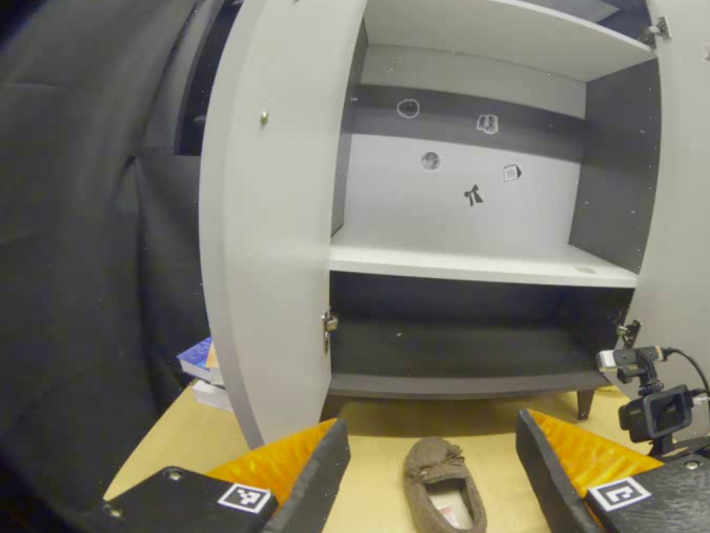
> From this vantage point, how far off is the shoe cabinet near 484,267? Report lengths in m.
About 0.40 m.
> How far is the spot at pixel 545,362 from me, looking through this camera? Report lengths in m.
About 0.48 m.
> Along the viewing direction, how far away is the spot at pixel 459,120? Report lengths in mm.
About 536 mm.
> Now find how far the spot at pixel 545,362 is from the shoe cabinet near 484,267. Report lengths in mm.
About 252 mm.
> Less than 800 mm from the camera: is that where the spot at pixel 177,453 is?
Yes.
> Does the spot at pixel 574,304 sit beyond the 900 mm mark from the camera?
No.
